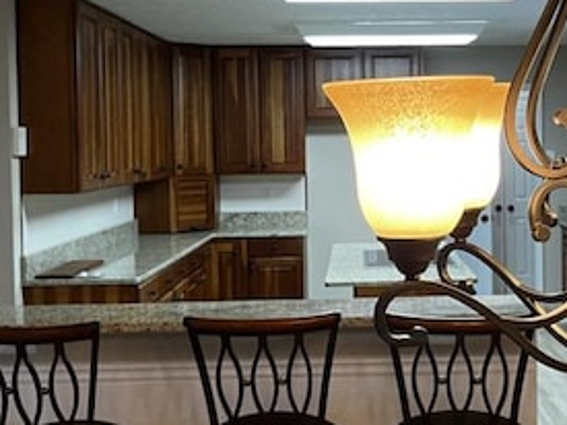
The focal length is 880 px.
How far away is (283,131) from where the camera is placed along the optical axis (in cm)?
697

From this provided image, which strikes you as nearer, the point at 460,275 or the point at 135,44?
the point at 460,275

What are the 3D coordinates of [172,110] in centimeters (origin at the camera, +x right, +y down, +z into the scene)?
(-80, -75, 653)

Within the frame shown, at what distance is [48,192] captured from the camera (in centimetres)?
440

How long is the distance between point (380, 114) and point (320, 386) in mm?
1932

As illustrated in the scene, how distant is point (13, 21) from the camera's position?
4.34m

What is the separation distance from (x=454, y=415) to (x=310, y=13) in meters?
2.82

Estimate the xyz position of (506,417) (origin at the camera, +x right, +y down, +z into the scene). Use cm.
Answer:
(73, 67, 283)

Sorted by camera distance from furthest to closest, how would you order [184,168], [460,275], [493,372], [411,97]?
[184,168] → [460,275] → [493,372] → [411,97]

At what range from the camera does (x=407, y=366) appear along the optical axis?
3.02 metres

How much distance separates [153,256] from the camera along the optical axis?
5.69 m

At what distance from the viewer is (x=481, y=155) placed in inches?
51.2

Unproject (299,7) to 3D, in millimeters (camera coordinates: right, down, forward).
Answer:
(93, -1112, 4732)

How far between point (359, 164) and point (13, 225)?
11.5 ft

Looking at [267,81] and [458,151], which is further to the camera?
[267,81]

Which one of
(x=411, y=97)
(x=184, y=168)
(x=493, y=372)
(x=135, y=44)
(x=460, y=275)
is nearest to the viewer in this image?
(x=411, y=97)

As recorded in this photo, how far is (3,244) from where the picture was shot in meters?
4.38

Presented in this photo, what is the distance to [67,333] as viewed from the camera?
255 centimetres

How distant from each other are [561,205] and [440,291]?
21.2ft

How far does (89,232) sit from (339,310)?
10.3 ft

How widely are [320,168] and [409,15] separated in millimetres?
2538

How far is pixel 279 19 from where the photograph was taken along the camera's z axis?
536 cm

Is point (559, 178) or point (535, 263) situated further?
point (535, 263)
